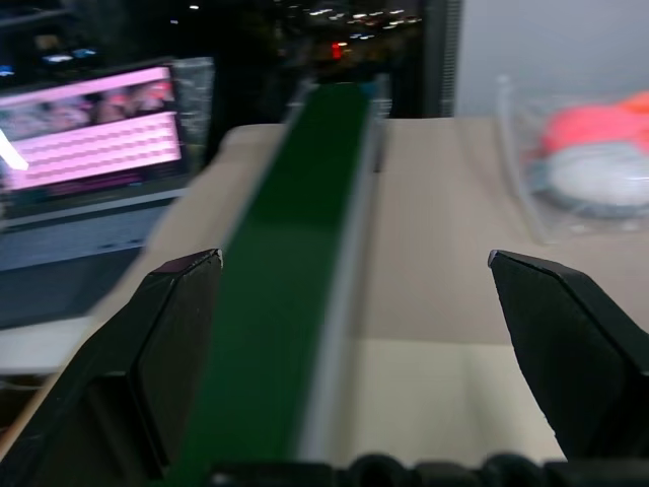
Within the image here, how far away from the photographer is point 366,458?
0.177 ft

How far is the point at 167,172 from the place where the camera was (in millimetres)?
636

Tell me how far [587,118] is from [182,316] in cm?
46.3

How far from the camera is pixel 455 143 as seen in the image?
0.476 m

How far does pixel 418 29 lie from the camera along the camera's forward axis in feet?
2.644

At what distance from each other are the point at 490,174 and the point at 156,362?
414mm

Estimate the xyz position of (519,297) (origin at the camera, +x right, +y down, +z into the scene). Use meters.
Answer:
(0.045, 0.012, 0.091)

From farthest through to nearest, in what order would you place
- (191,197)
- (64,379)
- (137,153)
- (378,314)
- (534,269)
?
1. (137,153)
2. (191,197)
3. (378,314)
4. (534,269)
5. (64,379)

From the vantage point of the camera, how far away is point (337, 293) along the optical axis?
213 mm

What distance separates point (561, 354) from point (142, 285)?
81 mm

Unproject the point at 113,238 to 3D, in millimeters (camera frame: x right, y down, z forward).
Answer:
(-294, -8, 556)

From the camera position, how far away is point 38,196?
24.93 inches

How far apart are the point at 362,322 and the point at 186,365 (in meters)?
0.211

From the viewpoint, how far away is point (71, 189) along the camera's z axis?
2.068 feet

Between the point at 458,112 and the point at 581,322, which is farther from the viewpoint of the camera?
the point at 458,112

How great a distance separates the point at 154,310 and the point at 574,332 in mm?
75

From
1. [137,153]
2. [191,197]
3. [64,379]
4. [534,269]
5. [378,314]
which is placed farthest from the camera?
[137,153]

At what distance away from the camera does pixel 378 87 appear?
1.529ft

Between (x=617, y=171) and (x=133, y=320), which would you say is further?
(x=617, y=171)

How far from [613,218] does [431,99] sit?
0.517m

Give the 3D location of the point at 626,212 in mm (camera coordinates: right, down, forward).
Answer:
(247, -26, 318)

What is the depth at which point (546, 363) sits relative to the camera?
0.259 feet
